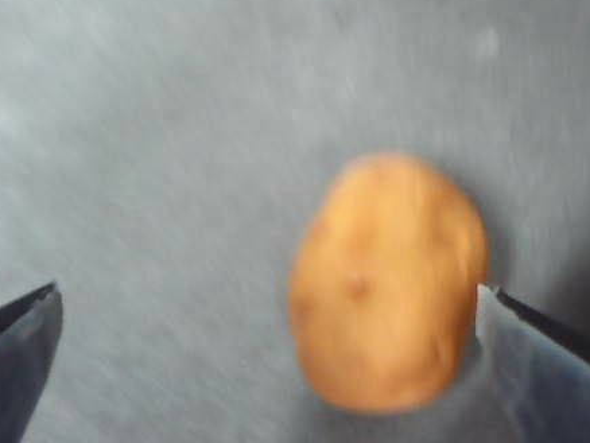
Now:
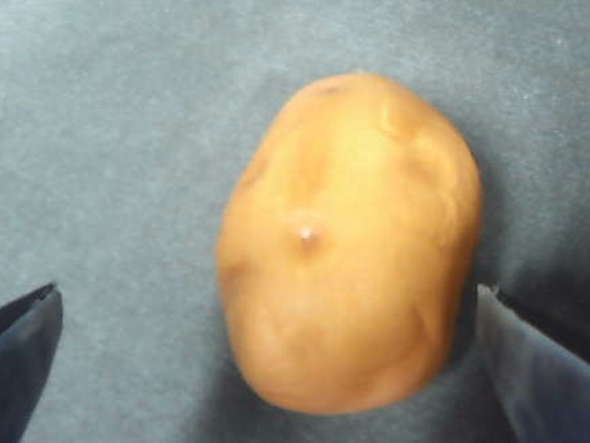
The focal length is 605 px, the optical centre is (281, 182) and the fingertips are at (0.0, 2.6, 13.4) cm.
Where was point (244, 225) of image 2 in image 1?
[312, 273]
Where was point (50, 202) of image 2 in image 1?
[147, 231]
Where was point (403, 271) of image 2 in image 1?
[426, 312]
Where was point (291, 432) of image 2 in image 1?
[334, 424]
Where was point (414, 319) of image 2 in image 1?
[432, 347]
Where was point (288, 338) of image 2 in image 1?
[342, 358]
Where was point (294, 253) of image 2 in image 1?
[349, 297]
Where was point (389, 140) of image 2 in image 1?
[420, 216]
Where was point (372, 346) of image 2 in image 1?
[402, 366]
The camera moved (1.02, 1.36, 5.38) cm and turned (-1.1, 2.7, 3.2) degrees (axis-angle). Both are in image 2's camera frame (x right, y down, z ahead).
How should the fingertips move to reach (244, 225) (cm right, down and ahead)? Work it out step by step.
Match in image 1: (312, 273)
Lens distortion: small
Without the rotation = (312, 273) rotated by (1.1, -2.7, -3.2) degrees = (288, 260)
Parallax in x = 288 - 244 = 44 px
Pixels from centre = 288 - 281 = 7 px
Depth = (focal length * move right - pixels from centre * move ahead) / parallax = (605 * 1.02 - 7 * 5.38) / 44 = (617.1 - 37.66) / 44 = 579.44 / 44 = 13.2 cm
Right of the camera = (x - centre x) * depth / focal length = (244 - 281) * 13.2 / 605 = -0.8 cm
Down from the camera = (y - centre y) * depth / focal length = (225 - 182) * 13.2 / 605 = 0.9 cm
From the fingertips = (right, down, depth) - fingertips = (-0.8, 0.9, 13.2) - (0.0, 2.6, 13.4) = (-0.8, -1.7, -0.2) cm
If I closed now, would that point be between the fingertips? maybe
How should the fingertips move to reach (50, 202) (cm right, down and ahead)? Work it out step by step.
Match in image 1: (147, 231)
Lens distortion: small
Without the rotation = (147, 231) rotated by (1.1, -2.7, -3.2) degrees = (120, 228)
Parallax in x = 120 - 50 = 70 px
Pixels from centre = 120 - 281 = -161 px
Depth = (focal length * move right - pixels from centre * move ahead) / parallax = (605 * 1.02 - (-161) * 5.38) / 70 = (617.1 - (-866.18)) / 70 = 1483.28 / 70 = 21.2 cm
Right of the camera = (x - centre x) * depth / focal length = (50 - 281) * 21.2 / 605 = -8.1 cm
Down from the camera = (y - centre y) * depth / focal length = (202 - 182) * 21.2 / 605 = 0.7 cm
From the fingertips = (right, down, depth) - fingertips = (-8.1, 0.7, 21.2) - (0.0, 2.6, 13.4) = (-8.1, -1.9, 7.8) cm
If I closed now, would that point be between the fingertips? no
